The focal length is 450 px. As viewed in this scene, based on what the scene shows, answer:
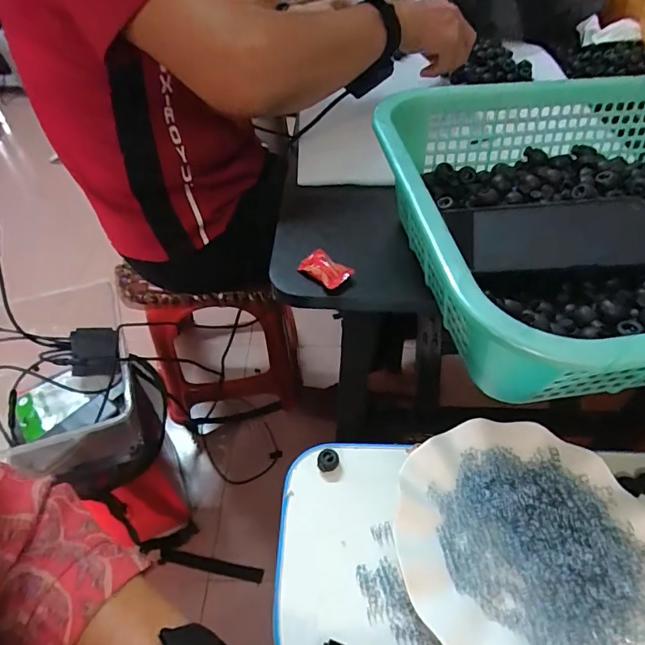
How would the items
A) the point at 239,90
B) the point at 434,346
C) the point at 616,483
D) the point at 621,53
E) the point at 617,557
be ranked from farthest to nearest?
the point at 621,53, the point at 434,346, the point at 239,90, the point at 616,483, the point at 617,557

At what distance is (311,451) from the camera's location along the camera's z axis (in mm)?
388

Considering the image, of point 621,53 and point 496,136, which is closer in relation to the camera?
point 496,136

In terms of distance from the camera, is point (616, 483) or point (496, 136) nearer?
point (616, 483)

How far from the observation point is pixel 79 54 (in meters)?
0.503

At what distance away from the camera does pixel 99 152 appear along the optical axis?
2.023 feet

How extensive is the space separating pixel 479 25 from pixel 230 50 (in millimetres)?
610

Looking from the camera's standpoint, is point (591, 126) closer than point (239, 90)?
Yes

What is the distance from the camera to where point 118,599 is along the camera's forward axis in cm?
27.4

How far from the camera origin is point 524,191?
16.08 inches

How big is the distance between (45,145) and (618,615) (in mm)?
2771

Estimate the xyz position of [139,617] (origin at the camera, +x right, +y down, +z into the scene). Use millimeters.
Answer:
(-108, 175, 268)

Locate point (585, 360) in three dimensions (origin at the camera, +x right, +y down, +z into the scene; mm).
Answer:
(122, 18, 210)

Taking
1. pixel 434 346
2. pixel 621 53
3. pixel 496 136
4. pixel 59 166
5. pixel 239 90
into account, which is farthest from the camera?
pixel 59 166

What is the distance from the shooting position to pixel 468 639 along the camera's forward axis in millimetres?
291

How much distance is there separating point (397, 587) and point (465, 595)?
4.7 cm

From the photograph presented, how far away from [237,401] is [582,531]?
876mm

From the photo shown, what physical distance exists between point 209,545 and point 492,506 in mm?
782

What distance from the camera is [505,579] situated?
31.7 centimetres

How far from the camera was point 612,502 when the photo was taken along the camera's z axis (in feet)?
1.121

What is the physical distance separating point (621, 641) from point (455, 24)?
2.115ft

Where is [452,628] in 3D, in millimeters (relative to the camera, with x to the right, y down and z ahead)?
(85, 199, 294)

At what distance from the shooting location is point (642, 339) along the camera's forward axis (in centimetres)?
21.4
